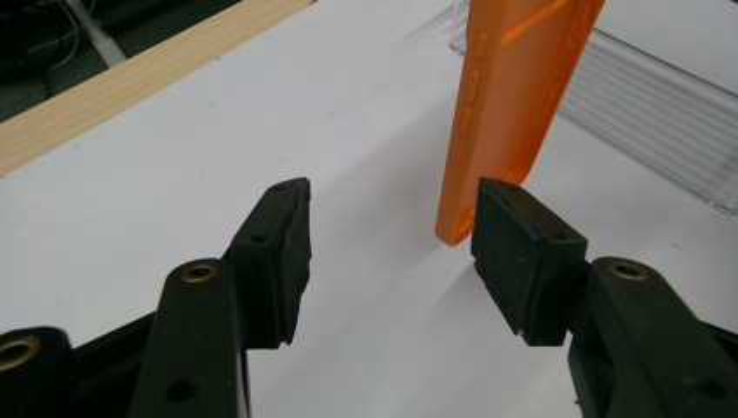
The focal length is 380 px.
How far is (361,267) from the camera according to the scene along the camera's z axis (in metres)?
0.246

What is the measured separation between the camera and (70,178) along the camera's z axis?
0.295 m

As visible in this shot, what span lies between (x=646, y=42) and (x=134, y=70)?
492 mm

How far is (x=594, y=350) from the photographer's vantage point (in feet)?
0.234

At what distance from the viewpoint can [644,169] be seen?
0.892 feet

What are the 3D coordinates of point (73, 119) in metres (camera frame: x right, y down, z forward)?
(-0.278, -0.085, 0.353)

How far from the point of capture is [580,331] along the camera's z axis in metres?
0.076

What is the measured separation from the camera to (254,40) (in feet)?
1.201

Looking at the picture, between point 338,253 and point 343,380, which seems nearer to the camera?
point 343,380

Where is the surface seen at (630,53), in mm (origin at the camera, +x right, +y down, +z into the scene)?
(230, -137, 329)

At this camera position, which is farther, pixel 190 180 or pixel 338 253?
pixel 190 180

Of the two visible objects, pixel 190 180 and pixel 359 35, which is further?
pixel 359 35

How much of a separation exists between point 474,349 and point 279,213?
0.174 m

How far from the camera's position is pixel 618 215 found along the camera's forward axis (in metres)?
0.255

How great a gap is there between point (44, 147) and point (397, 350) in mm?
357

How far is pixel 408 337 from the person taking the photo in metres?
0.223

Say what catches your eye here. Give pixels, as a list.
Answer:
- case (512, 89)

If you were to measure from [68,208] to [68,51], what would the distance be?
4.992 feet
